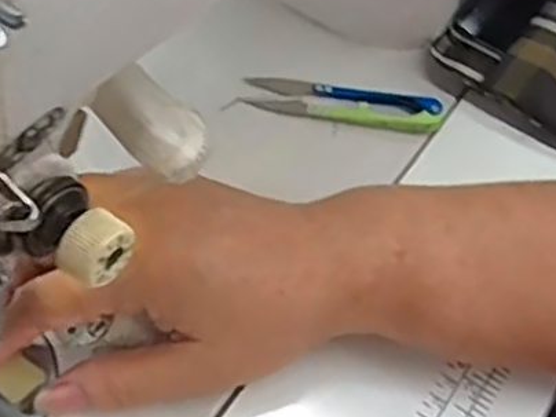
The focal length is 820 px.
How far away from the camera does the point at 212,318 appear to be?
31.3 cm

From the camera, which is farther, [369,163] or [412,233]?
[369,163]

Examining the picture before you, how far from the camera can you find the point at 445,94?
0.426m

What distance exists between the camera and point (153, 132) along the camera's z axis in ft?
0.849

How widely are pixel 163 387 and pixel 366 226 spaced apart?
98 millimetres

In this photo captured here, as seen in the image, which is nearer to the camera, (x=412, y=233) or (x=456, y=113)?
(x=412, y=233)

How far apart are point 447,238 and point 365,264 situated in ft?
0.113

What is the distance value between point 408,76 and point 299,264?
167 mm

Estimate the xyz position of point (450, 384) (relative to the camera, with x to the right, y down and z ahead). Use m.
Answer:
(0.071, 0.071, 0.341)

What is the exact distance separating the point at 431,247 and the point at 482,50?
16.2 centimetres

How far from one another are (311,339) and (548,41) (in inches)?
8.58

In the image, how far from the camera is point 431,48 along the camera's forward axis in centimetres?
43.4

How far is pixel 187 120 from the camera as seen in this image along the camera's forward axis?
268mm

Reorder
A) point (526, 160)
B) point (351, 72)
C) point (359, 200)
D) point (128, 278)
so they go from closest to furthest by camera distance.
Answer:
point (128, 278)
point (359, 200)
point (526, 160)
point (351, 72)

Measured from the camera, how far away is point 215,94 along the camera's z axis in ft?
1.391

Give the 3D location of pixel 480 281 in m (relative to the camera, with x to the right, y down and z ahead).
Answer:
(0.077, 0.027, 0.309)

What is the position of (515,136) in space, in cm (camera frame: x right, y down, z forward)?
(12.2, -3.7, 41.3)

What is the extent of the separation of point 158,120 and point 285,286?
0.279ft

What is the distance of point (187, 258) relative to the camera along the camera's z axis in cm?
31.1

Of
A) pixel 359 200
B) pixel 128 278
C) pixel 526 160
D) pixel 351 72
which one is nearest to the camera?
pixel 128 278

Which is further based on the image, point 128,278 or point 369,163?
point 369,163

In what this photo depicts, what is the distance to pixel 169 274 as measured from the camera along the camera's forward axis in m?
0.309

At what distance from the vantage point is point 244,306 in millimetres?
313
